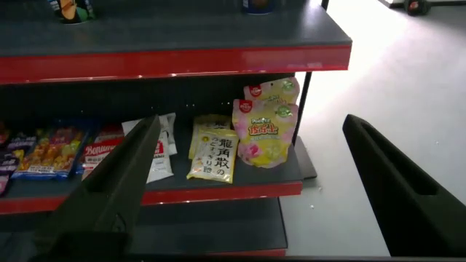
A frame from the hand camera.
Q1. How wide should I open the fingers to get around the yellow-white bag located at (215, 157), in cm? Roughly is fine.
A1. about 12cm

Q2. How wide should I open the fingers to get around the pink-green bag located at (266, 131), in cm? Roughly is fine.
A2. about 16cm

Q3. The yellow-white bag located at (215, 157) from the pink-green bag located at (266, 131), distance, in cm? Roughly is fine.
A3. about 18cm

